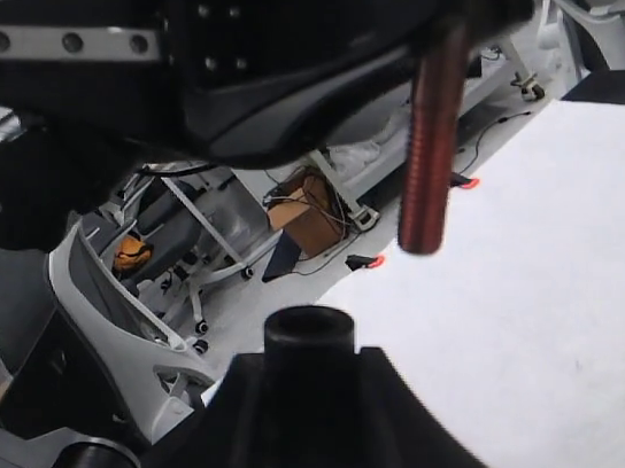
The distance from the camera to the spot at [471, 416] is 44.7 cm.
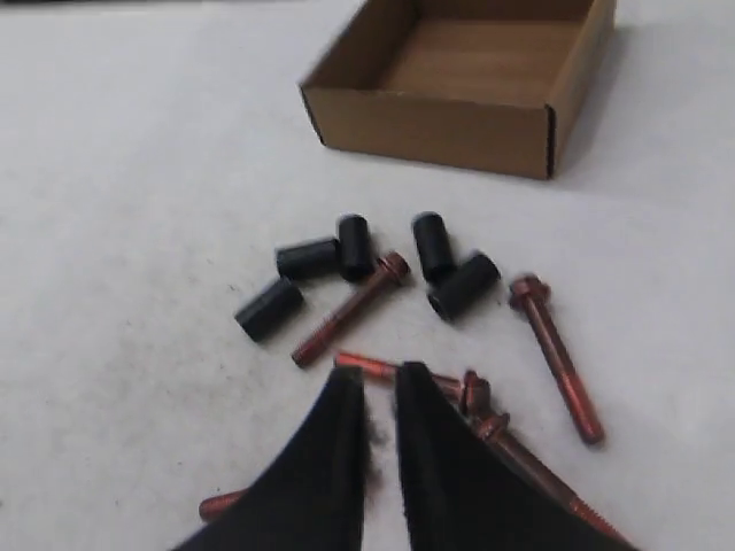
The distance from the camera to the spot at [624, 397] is 24.3 cm.
